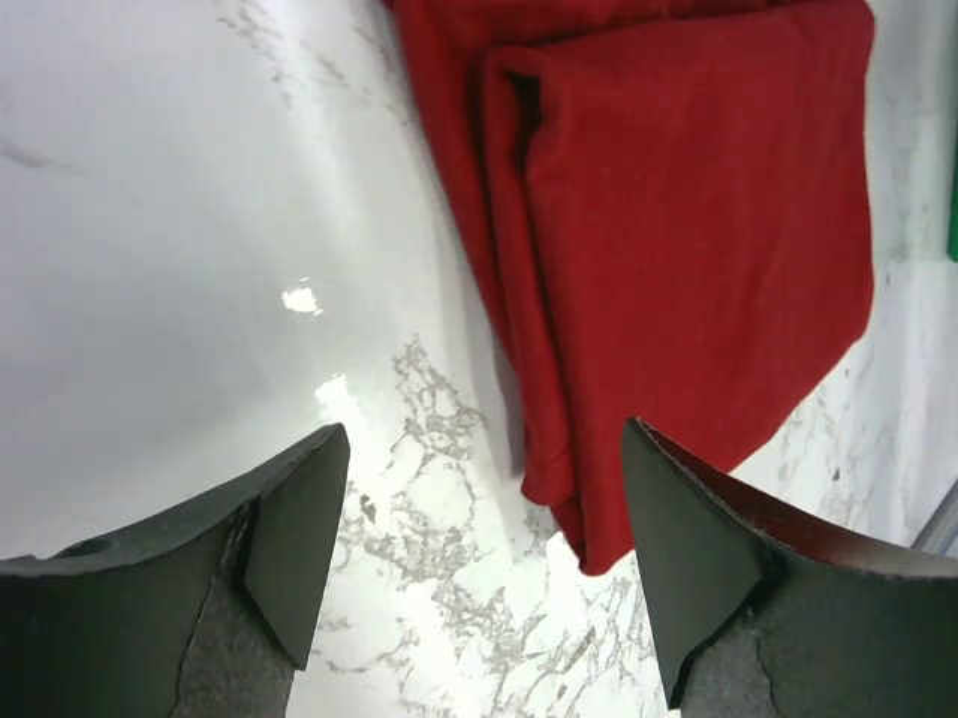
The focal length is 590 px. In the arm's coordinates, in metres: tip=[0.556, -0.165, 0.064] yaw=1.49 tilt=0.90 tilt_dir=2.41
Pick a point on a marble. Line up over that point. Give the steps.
Marble: pixel (234, 272)
Spot straight below the gripper: (390, 395)
Gap right in the picture ~ -0.045 m
Gap up in the picture ~ 0.040 m
Picture right, in the arm's axes = (cos(yaw), sin(yaw)) = (cos(1.49), sin(1.49)) = (0.081, 0.997)
Picture up, in the arm's axes = (-sin(yaw), cos(yaw)) = (-0.997, 0.081)
Move = gap right * picture right + gap up * picture up = -0.045 * (0.081, 0.997) + 0.040 * (-0.997, 0.081) = (-0.044, -0.042) m
Goal = tip + move = (0.556, -0.165) + (-0.044, -0.042) = (0.512, -0.207) m
Distance to move = sqrt((-0.044)**2 + (-0.042)**2) = 0.061 m
Lined up already (within 0.02 m)? 0.061 >= 0.02, so no
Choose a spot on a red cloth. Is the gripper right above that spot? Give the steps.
Red cloth: pixel (653, 171)
Spot straight below the gripper: (390, 395)
Gap right in the picture ~ 0.082 m
Gap up in the picture ~ 0.071 m
Picture right, in the arm's axes = (cos(yaw), sin(yaw)) = (cos(1.49), sin(1.49)) = (0.081, 0.997)
Picture up, in the arm's axes = (-sin(yaw), cos(yaw)) = (-0.997, 0.081)
Move = gap right * picture right + gap up * picture up = 0.082 * (0.081, 0.997) + 0.071 * (-0.997, 0.081) = (-0.064, 0.088) m
Goal = tip + move = (0.556, -0.165) + (-0.064, 0.088) = (0.492, -0.077) m
Distance to move = sqrt((-0.064)**2 + 0.088**2) = 0.109 m
Lined up (within 0.02 m)? 0.109 >= 0.02, so no
